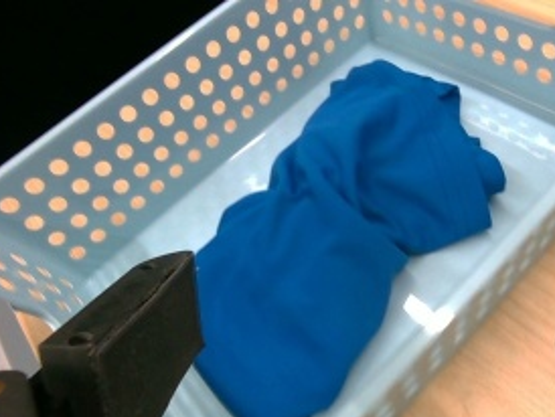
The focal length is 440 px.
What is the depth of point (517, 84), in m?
0.262
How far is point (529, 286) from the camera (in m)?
0.211
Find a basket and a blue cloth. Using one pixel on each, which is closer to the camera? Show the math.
Basket: at (112, 193), depth ≈ 25.3 cm
Blue cloth: at (383, 177), depth ≈ 22.6 cm
Depths: 22.6 < 25.3
Closer: blue cloth
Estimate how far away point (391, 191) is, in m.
0.225
